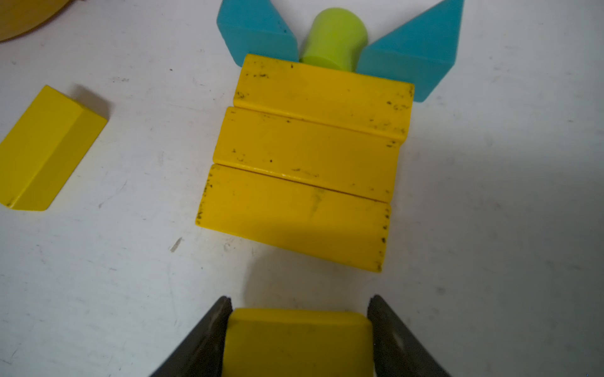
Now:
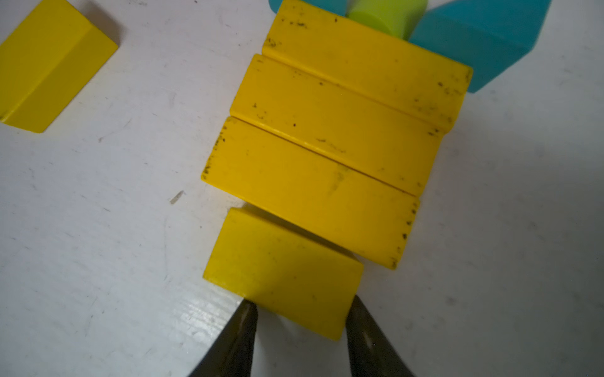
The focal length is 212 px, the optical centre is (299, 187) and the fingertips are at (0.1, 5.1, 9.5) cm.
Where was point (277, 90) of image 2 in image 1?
[251, 134]
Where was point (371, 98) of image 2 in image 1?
[333, 125]
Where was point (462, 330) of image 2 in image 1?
[456, 315]
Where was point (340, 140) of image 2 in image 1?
[312, 167]
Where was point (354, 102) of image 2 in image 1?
[319, 132]
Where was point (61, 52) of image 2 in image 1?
[58, 136]
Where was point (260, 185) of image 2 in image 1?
[248, 219]
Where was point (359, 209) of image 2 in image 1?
[339, 223]
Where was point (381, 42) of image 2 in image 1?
[333, 77]
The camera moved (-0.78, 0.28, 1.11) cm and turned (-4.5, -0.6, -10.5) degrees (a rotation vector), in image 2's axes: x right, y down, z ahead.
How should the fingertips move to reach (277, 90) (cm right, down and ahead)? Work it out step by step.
Same point in image 1: (251, 134)
Lens distortion: small, but non-square pixels can throw off triangulation
Estimated depth: about 9.5 cm
Right of the camera: about -1.0 cm
Down from the camera: about -4.0 cm
From the fingertips = (right, down, depth) - fingertips = (-1.0, -4.0, 9.5) - (0.1, 5.1, 9.5) = (-1.1, -9.1, 0.0) cm
Between the fingers? no
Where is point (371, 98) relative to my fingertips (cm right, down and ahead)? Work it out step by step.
Same point in image 1: (333, 125)
Lens distortion: small
Corrected for the turn = (333, 125) rotated by (4.5, 0.6, 10.5) degrees = (349, 114)
Shift in x = 349 - 371 = -22 px
Pixels from centre = 349 - 299 = 50 px
Depth = (focal length * move right - pixels from centre * move ahead) / shift = (212 * (-0.78) - 50 * 1.11) / (-22) = (-165.36 - 55.5) / (-22) = -220.86 / (-22) = 10.0 cm
Right of the camera: about 3.4 cm
Down from the camera: about -3.9 cm
From the fingertips = (right, down, depth) - fingertips = (3.4, -3.9, 10.0) - (0.1, 5.1, 9.5) = (3.3, -9.0, 0.5) cm
Between the fingers? no
